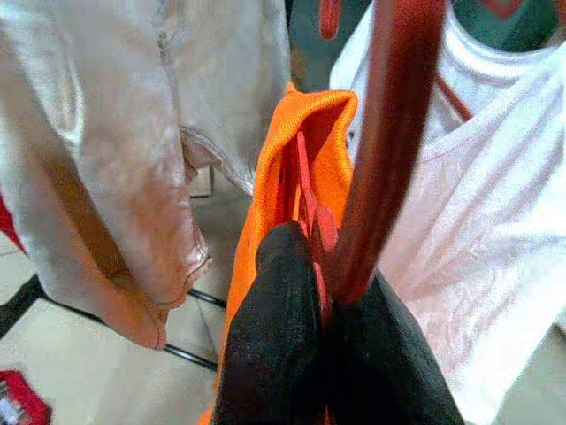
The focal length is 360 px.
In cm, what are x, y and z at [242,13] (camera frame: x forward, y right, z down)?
(33.7, -3.8, -18.4)

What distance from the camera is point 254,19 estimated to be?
1.141 ft

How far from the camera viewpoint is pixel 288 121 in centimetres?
11.3

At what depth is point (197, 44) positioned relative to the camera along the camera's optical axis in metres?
0.33

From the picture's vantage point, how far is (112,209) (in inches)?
12.21

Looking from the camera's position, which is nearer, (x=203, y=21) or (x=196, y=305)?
(x=203, y=21)

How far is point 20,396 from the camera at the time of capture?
66.9cm

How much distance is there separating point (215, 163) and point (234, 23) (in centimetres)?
15.9

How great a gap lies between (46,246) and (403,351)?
33.3cm

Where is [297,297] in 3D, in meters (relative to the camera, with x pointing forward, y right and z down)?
(0.063, 0.003, 0.016)

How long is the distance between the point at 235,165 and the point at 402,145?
40.4 cm

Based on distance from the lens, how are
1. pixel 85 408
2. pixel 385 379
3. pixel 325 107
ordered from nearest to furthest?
1. pixel 385 379
2. pixel 325 107
3. pixel 85 408

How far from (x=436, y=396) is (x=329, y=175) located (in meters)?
0.08

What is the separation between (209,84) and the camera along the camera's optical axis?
0.37m

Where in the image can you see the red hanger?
(389, 133)

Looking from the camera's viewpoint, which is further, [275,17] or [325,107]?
[275,17]

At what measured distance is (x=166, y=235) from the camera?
38.0 cm

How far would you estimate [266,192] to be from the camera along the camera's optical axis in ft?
0.40
